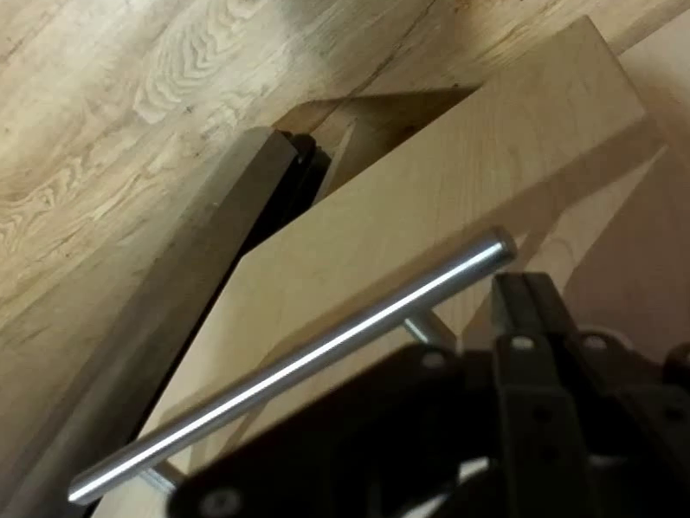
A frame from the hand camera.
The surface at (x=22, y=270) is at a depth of 109.0 centimeters.
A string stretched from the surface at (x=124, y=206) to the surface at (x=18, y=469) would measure 66.8 centimeters.
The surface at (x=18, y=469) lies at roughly 36.4 centimeters from the camera.
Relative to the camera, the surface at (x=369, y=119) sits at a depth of 84.0 centimeters.
